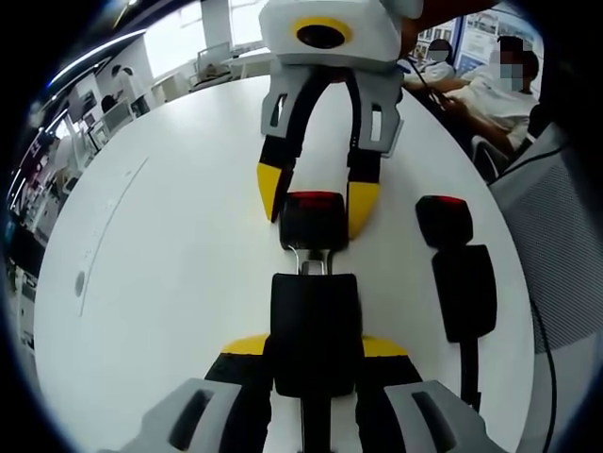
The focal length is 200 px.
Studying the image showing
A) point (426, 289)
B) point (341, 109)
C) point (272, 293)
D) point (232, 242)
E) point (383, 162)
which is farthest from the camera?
point (341, 109)

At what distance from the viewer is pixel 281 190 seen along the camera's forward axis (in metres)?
0.152

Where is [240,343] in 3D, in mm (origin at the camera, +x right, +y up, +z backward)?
(-37, -53, -91)

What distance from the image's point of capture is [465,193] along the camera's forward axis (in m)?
0.194

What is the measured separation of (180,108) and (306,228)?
1.922ft

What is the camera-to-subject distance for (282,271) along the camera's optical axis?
0.151 metres

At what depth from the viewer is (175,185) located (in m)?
0.207

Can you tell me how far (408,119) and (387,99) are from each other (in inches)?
10.37

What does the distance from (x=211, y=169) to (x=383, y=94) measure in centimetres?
20.9

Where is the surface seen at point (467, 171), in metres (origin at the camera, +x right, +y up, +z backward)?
(0.237, 0.108, -0.219)

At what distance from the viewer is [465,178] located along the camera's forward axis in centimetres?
20.9

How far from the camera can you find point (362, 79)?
9.6cm

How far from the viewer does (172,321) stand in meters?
0.128

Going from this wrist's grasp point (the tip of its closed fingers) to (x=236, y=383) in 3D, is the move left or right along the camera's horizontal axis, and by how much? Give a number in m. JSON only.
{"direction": "left", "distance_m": 0.032}

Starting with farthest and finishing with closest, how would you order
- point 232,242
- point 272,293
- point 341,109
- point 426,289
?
point 341,109 > point 232,242 > point 426,289 > point 272,293

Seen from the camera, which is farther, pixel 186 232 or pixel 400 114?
pixel 400 114

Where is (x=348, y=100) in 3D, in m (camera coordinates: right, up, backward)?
(0.074, 0.282, -0.317)

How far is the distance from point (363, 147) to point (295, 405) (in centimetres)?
17.8

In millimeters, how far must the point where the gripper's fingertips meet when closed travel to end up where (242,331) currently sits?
54

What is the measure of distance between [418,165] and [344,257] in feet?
0.548

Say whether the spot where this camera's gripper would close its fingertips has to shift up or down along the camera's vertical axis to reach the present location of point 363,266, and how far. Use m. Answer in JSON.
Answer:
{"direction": "up", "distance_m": 0.040}

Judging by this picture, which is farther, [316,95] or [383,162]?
[383,162]

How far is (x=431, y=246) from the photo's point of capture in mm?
158

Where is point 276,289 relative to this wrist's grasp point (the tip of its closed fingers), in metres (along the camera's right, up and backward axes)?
(-0.024, 0.031, -0.002)

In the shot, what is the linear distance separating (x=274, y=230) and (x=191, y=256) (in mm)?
81

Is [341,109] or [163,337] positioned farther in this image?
[341,109]

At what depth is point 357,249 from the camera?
0.521ft
